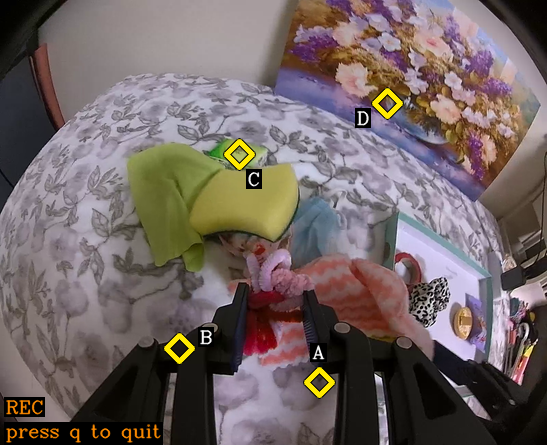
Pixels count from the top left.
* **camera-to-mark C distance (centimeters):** 25
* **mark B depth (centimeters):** 7
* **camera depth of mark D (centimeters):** 32
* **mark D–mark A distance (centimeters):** 48
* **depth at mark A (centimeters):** 17
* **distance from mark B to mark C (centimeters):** 23
